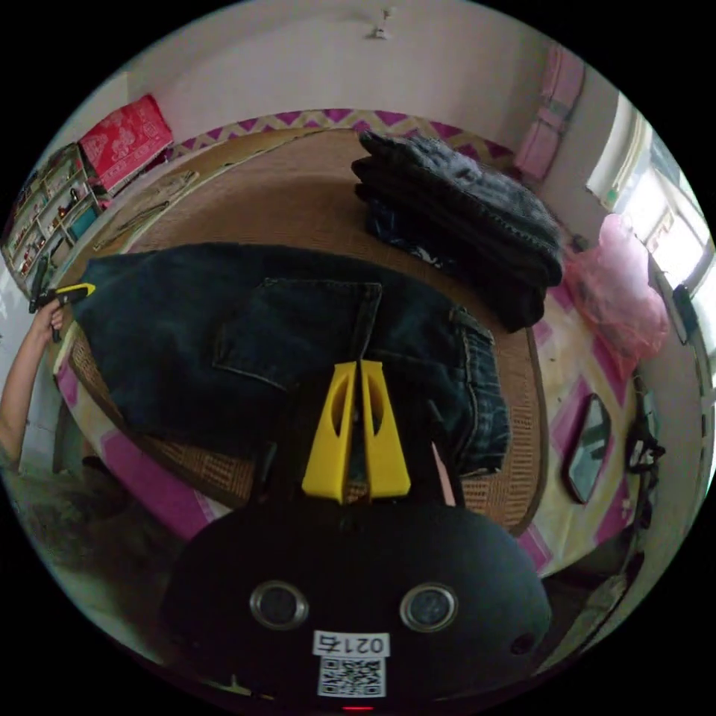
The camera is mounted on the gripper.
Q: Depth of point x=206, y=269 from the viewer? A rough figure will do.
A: 0.27 m
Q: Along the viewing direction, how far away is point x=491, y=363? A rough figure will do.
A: 0.21 m
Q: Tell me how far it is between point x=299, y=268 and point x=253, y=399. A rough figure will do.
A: 0.19 m
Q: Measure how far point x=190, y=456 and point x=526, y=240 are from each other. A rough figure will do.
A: 0.50 m
